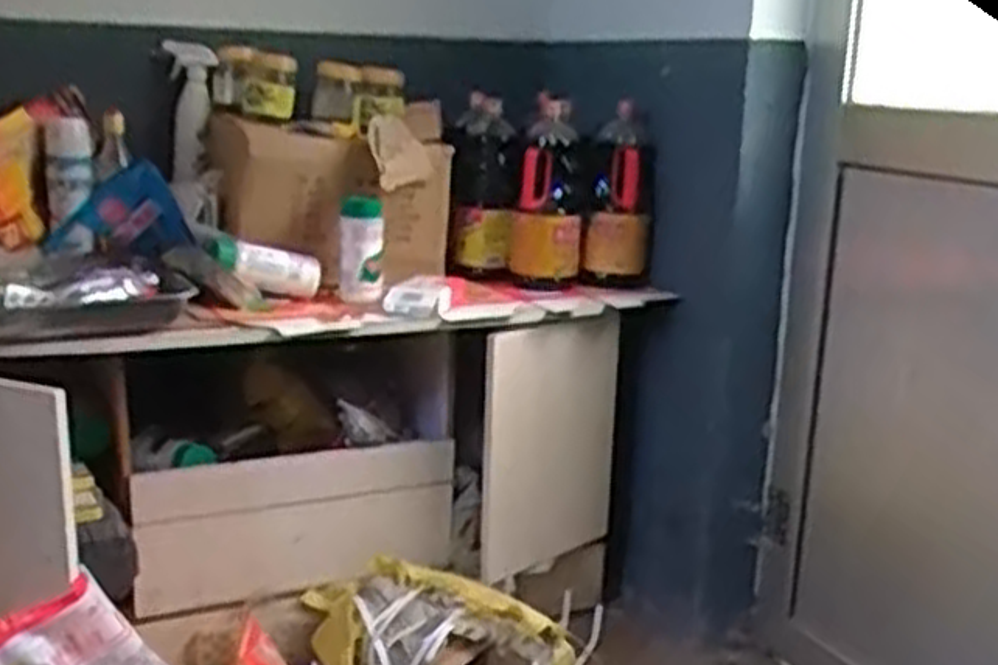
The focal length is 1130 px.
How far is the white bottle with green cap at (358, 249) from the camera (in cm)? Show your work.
Endpoints: (361, 194), (361, 303)
Physical span ≈ 15.1 cm
Apparent span = 303 − 194 = 109 px
Distance from the camera = focal length × physical span / apparent span = 1130 × 15.1 / 109 = 156.5 cm
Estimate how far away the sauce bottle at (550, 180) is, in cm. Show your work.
Endpoints: (553, 97), (542, 287)
Physical span ≈ 29.0 cm
Apparent span = √((553 − 542)² + (287 − 97)²) = 190 px
Distance from the camera = focal length × physical span / apparent span = 1130 × 29.0 / 190 = 172.5 cm
